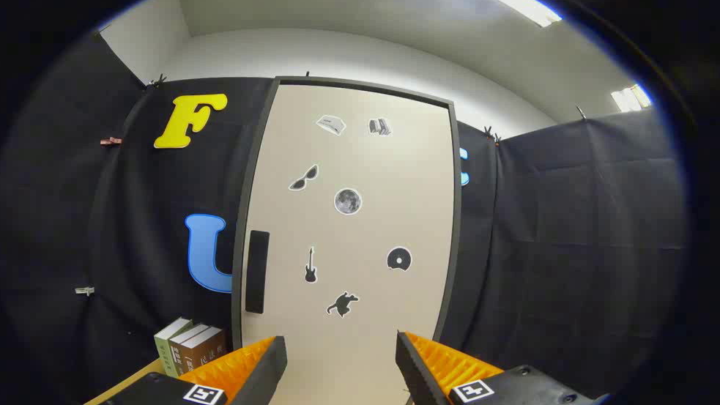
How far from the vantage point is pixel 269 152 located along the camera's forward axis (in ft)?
1.146

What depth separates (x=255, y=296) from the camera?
12.15 inches

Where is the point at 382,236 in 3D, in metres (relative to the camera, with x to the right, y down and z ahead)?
(0.035, 0.059, 0.357)

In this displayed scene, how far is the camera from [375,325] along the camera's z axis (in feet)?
1.079

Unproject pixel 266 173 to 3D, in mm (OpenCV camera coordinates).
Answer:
(-140, -54, 344)

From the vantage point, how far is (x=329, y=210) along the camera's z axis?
1.150 ft

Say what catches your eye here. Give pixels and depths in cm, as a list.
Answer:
- handle (258, 272): 31.7 cm
- cabinet (346, 247): 34.5 cm

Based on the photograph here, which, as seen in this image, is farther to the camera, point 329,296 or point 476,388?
point 329,296

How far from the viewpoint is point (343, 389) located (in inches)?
11.59

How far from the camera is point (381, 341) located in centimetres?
32.4

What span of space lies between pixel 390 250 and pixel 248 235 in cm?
21.6

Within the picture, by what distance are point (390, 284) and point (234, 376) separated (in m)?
0.301

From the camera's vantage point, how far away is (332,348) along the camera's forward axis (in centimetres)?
31.0

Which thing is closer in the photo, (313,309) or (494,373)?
(494,373)

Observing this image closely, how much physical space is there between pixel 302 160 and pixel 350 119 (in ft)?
0.373

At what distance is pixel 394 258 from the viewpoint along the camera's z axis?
0.355 m

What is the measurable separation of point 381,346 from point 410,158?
35.7 cm
